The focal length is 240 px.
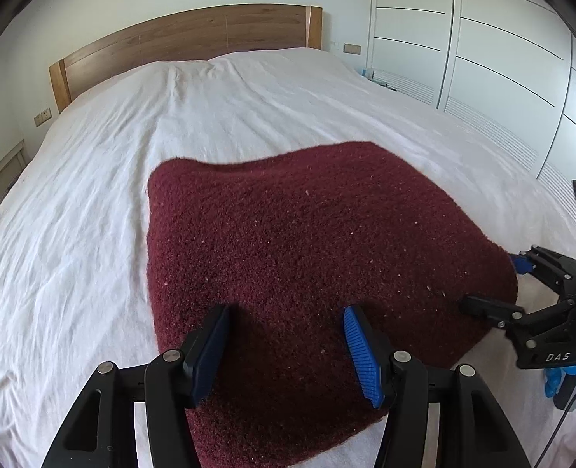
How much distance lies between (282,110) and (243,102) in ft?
0.42

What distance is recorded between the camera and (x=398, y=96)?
687 mm

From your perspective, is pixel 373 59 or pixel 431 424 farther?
pixel 373 59

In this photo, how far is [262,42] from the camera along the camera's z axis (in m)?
1.15

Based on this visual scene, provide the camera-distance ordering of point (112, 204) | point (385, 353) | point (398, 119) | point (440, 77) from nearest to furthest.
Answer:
point (385, 353) < point (112, 204) < point (398, 119) < point (440, 77)

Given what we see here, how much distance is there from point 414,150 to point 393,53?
1.66 metres

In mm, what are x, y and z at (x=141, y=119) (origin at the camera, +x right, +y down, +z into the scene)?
(-397, -318, 509)

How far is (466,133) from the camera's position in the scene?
1.629 ft

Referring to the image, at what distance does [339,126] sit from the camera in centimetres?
42.0

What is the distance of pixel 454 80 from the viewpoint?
983 mm

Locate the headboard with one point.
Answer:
(184, 35)

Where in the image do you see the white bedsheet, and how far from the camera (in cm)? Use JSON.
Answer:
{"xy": [90, 217], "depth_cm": 23.8}

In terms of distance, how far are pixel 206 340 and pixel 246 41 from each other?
1.63 m

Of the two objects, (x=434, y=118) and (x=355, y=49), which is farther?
(x=355, y=49)

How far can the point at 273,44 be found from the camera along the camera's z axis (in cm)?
117.6

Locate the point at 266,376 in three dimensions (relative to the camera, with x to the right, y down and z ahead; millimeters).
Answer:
(-11, 73, 107)

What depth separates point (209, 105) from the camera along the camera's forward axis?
53.9cm

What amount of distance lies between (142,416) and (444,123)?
821mm

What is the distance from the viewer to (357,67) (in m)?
1.55
